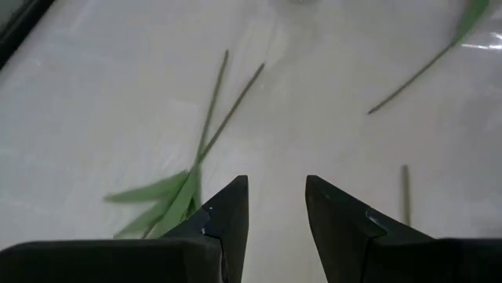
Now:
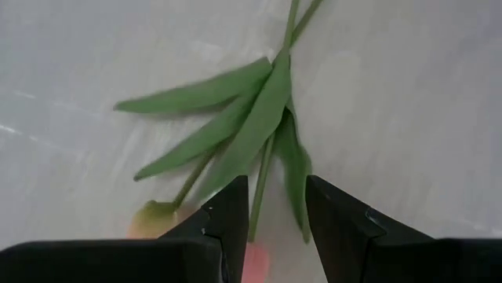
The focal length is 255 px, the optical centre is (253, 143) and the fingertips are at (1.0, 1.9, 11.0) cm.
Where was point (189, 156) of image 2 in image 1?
[143, 224]
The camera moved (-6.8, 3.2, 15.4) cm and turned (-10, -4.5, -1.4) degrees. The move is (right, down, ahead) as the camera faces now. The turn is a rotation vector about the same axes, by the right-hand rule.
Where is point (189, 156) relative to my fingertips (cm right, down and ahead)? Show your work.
Match in image 1: (143, 224)
Lens distortion: small, but there's too little parallax to triangulate reliably
Estimated depth ≈ 14.9 cm
Right of the camera = (x − centre x) × depth ÷ focal length = (189 − 253) × 14.9 ÷ 255 = -3.7 cm
Down from the camera = (y − centre y) × depth ÷ focal length = (156 − 143) × 14.9 ÷ 255 = 0.8 cm
From the fingertips = (right, down, depth) − fingertips = (-3.7, 0.8, 14.9) − (1.0, 1.9, 11.0) = (-4.7, -1.1, 3.9) cm
Between the fingers? no
